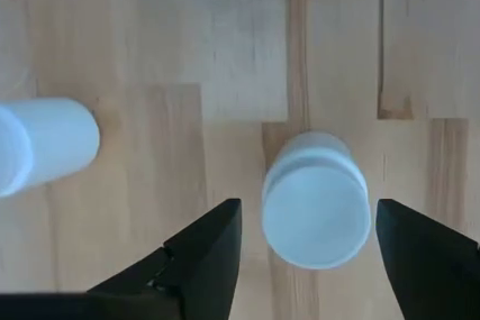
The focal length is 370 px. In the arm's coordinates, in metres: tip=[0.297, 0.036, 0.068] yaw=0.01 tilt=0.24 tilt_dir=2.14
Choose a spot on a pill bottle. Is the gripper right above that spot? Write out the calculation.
Pill bottle: at (314, 199)
Going straight down, the gripper lands at: (318, 213)
Gap right in the image ≈ -0.002 m
Gap up in the image ≈ 0.005 m
Image right, in the arm's axes = (cos(yaw), sin(yaw)) = (cos(0.01), sin(0.01)) = (1.000, 0.010)
Image up, in the arm's axes = (-sin(yaw), cos(yaw)) = (-0.010, 1.000)
Move = gap right * image right + gap up * image up = -0.002 * (1.000, 0.010) + 0.005 * (-0.010, 1.000) = (-0.002, 0.005) m
New position = tip + move = (0.297, 0.036) + (-0.002, 0.005) = (0.295, 0.041) m
Length of the move = sqrt((-0.002)^2 + 0.005^2) = 0.005 m
Lined up (within 0.02 m)? 0.005 < 0.02, so yes
